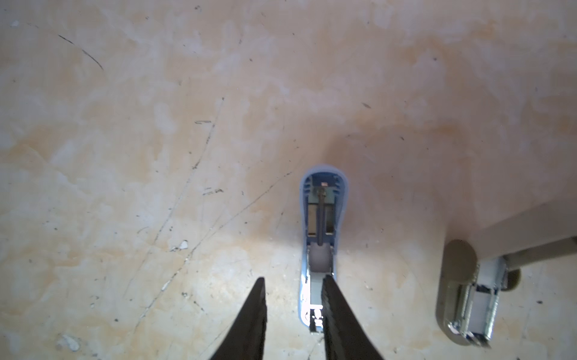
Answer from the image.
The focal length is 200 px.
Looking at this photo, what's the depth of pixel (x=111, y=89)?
Maybe 16.2 cm.

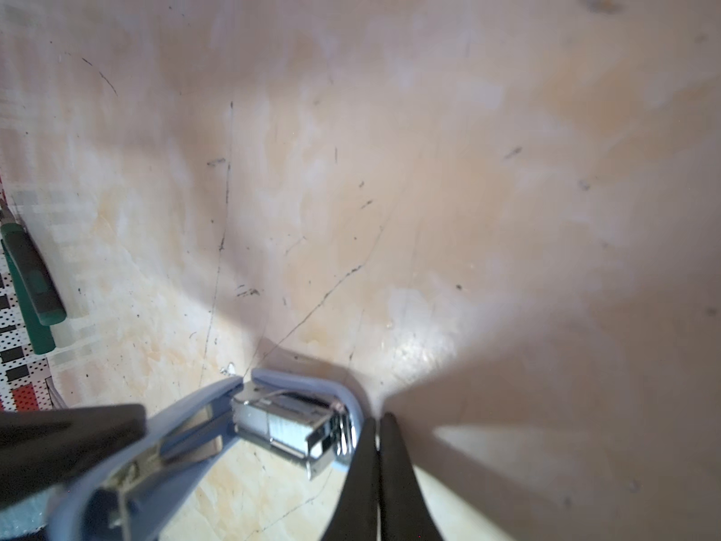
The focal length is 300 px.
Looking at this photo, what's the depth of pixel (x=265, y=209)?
Maybe 11.2 cm.

